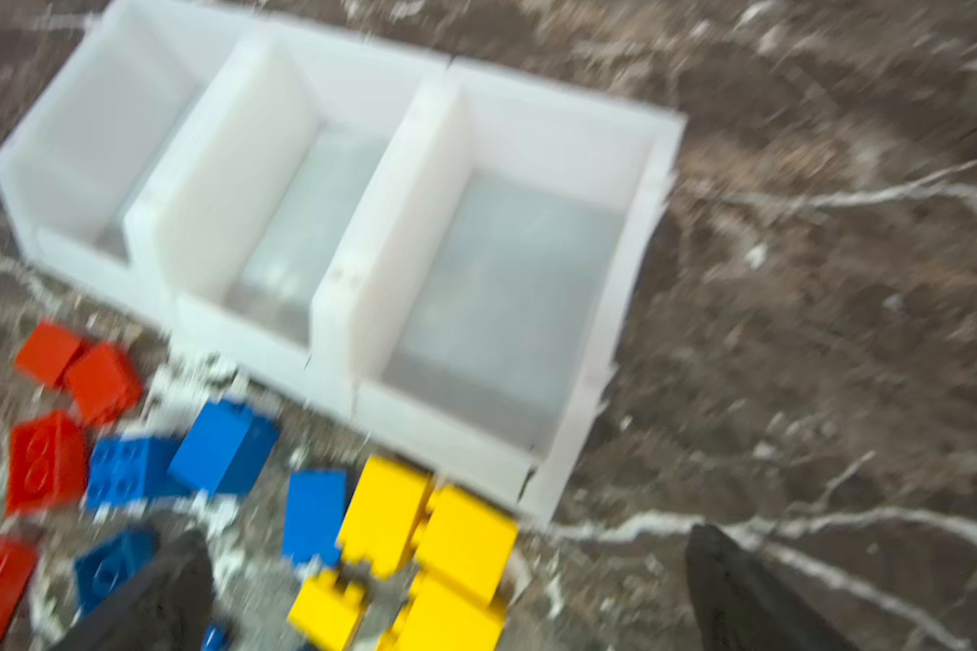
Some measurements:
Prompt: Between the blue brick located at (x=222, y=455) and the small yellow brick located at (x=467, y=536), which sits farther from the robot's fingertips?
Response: the blue brick

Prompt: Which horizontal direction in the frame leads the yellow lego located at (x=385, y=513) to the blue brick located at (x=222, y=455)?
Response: left

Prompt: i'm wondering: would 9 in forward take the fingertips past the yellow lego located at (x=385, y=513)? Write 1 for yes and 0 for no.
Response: 1

